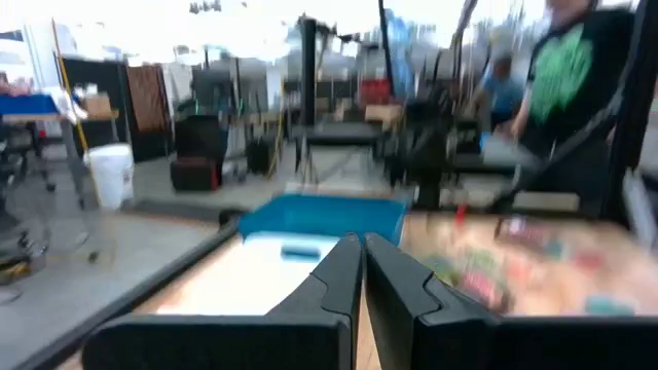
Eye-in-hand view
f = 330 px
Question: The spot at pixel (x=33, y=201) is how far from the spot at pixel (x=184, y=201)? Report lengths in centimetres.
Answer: roughly 150.6 centimetres

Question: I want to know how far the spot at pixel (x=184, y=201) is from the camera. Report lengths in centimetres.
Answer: It's 380.2 centimetres away.

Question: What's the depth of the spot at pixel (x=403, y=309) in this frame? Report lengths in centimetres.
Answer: I'd say 6.4 centimetres.

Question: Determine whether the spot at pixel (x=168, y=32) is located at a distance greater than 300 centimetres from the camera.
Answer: yes

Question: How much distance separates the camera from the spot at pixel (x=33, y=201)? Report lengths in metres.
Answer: Somewhere near 3.486 metres.

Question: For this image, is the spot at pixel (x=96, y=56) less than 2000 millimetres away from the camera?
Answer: no

